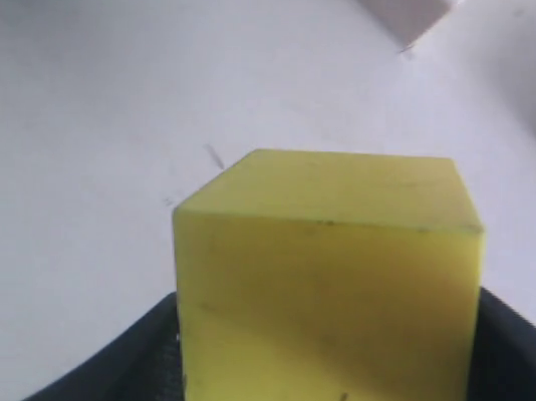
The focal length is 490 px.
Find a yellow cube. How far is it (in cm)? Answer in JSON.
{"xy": [328, 265], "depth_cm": 9.3}
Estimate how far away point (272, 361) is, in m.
0.10
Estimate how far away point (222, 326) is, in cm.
10.0
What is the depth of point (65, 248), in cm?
25.6
